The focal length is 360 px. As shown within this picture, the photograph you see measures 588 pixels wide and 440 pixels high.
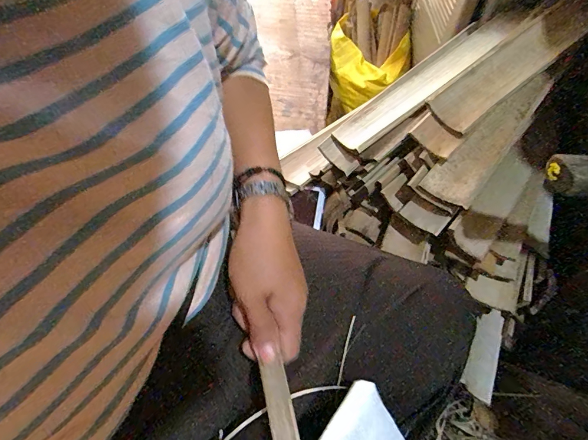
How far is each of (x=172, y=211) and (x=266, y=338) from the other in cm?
13.6

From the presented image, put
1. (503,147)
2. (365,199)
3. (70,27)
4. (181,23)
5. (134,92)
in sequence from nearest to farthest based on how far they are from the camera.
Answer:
(70,27) < (134,92) < (181,23) < (503,147) < (365,199)

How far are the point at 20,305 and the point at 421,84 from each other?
1.811 feet

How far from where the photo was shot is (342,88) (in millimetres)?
989

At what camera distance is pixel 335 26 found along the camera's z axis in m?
0.99

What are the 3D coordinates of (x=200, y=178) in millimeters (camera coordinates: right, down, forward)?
(-59, -27, 227)

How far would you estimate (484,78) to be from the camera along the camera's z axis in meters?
0.51

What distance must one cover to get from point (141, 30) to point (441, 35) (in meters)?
0.80

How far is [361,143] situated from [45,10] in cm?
43.4

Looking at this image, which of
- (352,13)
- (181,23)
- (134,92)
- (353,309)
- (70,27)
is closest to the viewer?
(70,27)

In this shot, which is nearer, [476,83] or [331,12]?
[476,83]

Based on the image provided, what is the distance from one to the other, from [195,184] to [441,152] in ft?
1.25

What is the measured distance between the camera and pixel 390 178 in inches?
23.24

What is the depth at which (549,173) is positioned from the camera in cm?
33.3

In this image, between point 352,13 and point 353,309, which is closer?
point 353,309

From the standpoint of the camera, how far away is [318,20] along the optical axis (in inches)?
42.11

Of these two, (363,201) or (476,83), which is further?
(363,201)

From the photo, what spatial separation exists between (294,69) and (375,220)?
20.67 inches

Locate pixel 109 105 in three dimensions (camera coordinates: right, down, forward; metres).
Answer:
(-0.086, -0.055, 0.170)

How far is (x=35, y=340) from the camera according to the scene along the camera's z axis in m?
0.16

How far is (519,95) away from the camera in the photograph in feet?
1.62

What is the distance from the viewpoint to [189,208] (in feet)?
0.74

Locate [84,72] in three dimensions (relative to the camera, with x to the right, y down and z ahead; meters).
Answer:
(-0.093, -0.066, 0.159)
